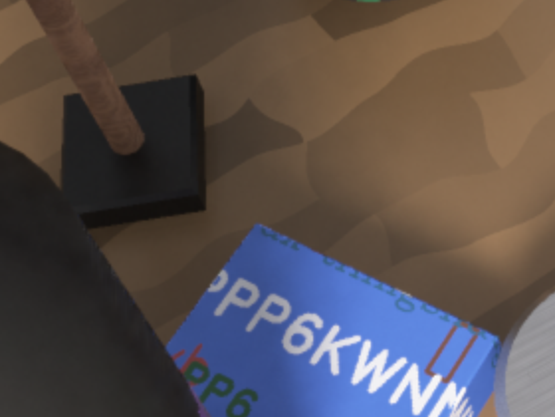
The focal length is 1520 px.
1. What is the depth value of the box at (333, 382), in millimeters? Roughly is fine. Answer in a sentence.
I'd say 495 mm.
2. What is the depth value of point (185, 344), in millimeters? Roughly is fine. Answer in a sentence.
I'd say 516 mm.
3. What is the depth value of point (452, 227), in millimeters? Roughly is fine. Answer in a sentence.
I'd say 547 mm.
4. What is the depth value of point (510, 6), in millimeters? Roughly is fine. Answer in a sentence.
I'd say 594 mm.
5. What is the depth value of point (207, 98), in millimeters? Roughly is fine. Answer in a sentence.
I'd say 604 mm.
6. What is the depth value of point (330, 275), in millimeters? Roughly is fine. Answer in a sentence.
I'd say 517 mm.
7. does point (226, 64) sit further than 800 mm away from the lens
No.
